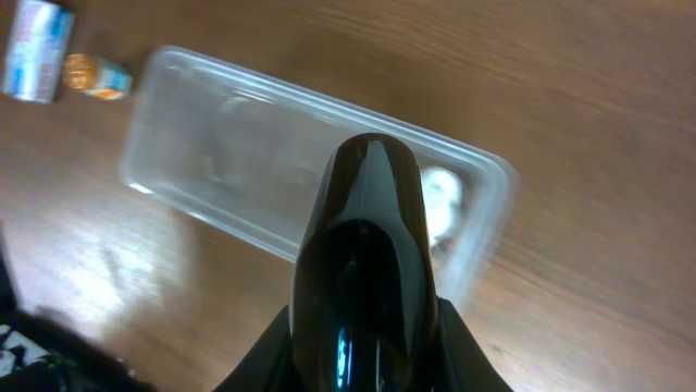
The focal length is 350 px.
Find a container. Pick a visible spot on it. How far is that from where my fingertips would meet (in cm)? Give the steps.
Where the fingertips would meet: pixel (344, 324), depth ≈ 9.5 cm
Container: pixel (237, 134), depth ≈ 40.3 cm
Forward = object depth − fingertip depth = 40.3 − 9.5 = 30.8 cm
Right of the fingertips ≈ -12.2 cm
Down from the fingertips ≈ -10.4 cm
Distance = √(forward² + right² + down²) = √(30.8² + (-12.2)² + (-10.4)²) = 34.7 cm
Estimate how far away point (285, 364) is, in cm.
7.0
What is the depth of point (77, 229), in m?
0.458
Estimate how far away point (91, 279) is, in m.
0.455
